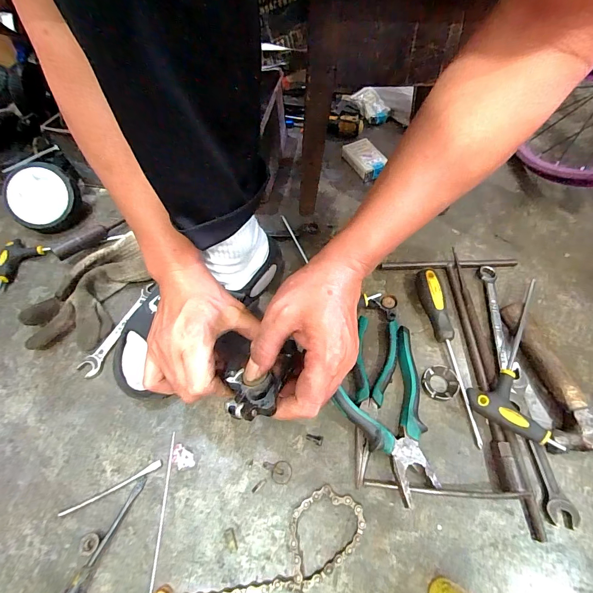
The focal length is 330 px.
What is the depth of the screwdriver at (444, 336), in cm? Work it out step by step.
Opposite edges: (430, 267), (479, 449)
Physical span across the line of sight ≈ 23.2 cm
Apparent span = √((479 − 430)² + (449 − 267)²) = 188 px
Distance = focal length × physical span ÷ apparent span = 330 × 23.2 ÷ 188 = 40.7 cm
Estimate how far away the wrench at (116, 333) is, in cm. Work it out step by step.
Opposite edges: (154, 284), (81, 371)
Physical span across the line of sight ≈ 15.8 cm
Apparent span = √((154 − 81)² + (371 − 284)²) = 114 px
Distance = focal length × physical span ÷ apparent span = 330 × 15.8 ÷ 114 = 45.7 cm
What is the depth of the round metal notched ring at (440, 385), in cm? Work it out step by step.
Opposite edges: (420, 383), (459, 383)
Physical span across the line of sight ≈ 4.6 cm
Apparent span = 459 − 420 = 39 px
Distance = focal length × physical span ÷ apparent span = 330 × 4.6 ÷ 39 = 38.9 cm
